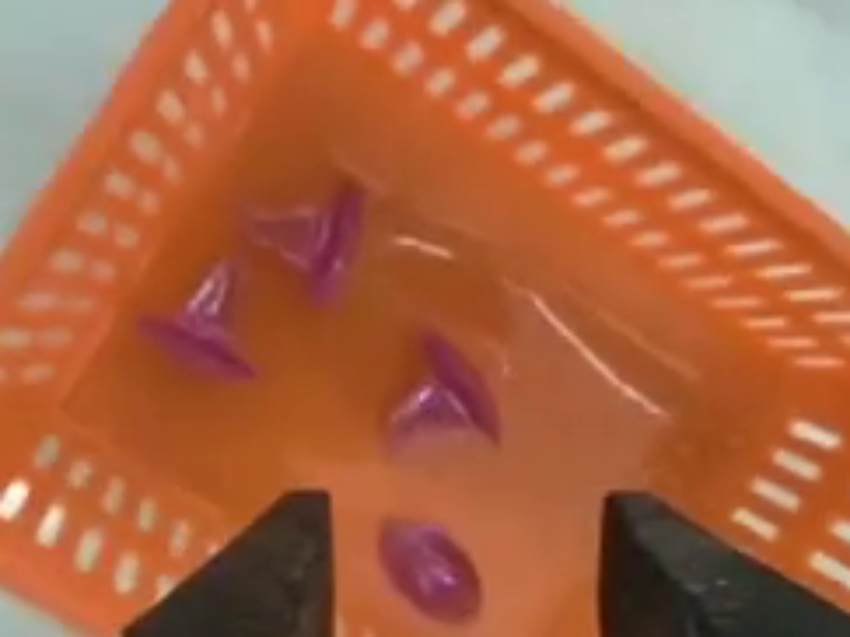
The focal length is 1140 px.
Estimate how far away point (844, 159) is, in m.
0.24
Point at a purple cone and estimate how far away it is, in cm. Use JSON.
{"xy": [428, 565], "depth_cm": 22.7}
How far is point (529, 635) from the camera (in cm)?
23.4
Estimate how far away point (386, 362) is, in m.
0.22
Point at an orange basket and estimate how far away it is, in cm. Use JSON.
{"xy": [736, 372], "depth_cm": 23.3}
